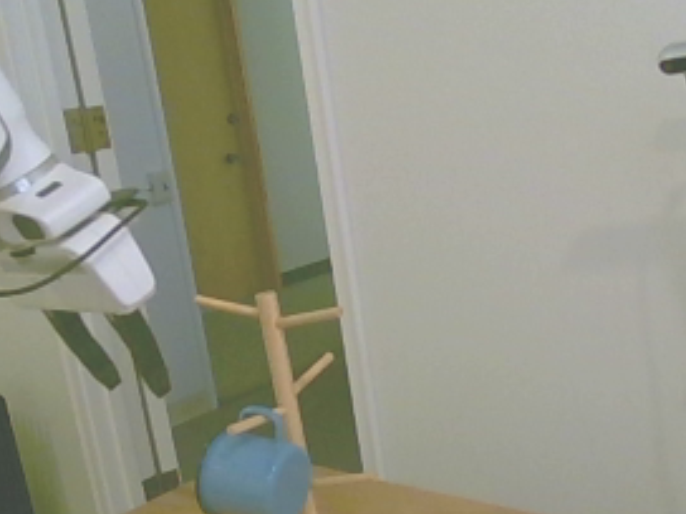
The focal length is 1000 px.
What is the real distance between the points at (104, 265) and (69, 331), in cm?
15.2
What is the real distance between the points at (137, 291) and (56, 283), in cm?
9.0
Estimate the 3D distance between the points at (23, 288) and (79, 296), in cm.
8.9
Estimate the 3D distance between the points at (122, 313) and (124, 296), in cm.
4.8
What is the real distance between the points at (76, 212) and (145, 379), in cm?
17.0
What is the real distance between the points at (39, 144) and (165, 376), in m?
0.22
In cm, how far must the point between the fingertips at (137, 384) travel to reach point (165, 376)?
4.5
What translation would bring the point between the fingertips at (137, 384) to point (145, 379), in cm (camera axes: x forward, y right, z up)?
-4.5, 1.9, 0.6
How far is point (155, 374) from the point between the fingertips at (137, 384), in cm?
4.9
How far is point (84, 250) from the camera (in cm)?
76.8
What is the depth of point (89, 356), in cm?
91.8
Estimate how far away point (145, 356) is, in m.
0.86
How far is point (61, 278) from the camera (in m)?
0.83
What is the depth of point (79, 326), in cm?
90.9
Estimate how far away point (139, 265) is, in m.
0.80
